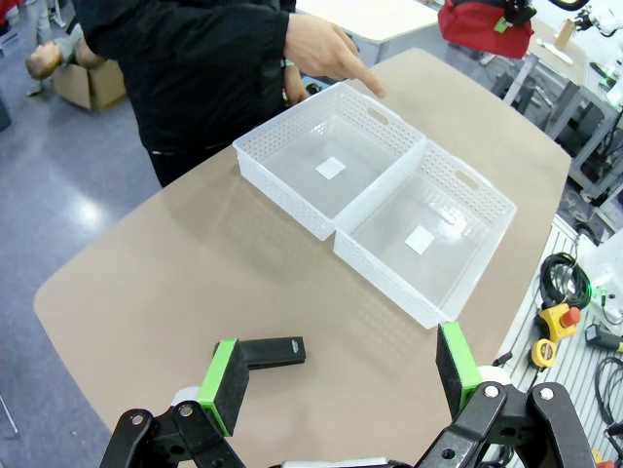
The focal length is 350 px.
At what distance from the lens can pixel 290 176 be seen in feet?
2.03

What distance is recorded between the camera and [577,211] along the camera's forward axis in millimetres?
2024

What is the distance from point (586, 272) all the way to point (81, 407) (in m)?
1.82

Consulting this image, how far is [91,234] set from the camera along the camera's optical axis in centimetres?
150.3

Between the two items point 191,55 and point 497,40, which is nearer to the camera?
point 191,55

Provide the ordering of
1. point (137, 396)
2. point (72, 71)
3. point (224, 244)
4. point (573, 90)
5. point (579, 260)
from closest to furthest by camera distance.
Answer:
point (137, 396) → point (224, 244) → point (579, 260) → point (72, 71) → point (573, 90)

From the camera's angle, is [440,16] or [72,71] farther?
[72,71]

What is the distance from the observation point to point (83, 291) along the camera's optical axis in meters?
0.46

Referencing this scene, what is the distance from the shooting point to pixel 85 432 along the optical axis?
1070mm

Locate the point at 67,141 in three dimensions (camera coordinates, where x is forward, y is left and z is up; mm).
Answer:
(1773, 1522, 607)

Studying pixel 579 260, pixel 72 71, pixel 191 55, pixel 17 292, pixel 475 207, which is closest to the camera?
pixel 191 55

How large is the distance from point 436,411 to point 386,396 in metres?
0.08

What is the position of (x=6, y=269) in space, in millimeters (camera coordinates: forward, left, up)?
(1326, 1576, -154)

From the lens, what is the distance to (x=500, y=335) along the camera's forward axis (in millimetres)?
517

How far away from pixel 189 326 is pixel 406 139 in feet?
1.67

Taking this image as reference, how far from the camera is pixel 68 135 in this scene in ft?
5.91

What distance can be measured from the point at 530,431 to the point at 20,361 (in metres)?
1.82

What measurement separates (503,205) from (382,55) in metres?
0.96

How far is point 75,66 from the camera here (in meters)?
1.64

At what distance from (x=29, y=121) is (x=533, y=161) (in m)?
2.86

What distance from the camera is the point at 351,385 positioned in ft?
1.48

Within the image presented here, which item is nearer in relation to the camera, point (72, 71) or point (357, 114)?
point (357, 114)

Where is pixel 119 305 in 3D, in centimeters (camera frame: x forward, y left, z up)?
(45.6, 28.0, -9.6)
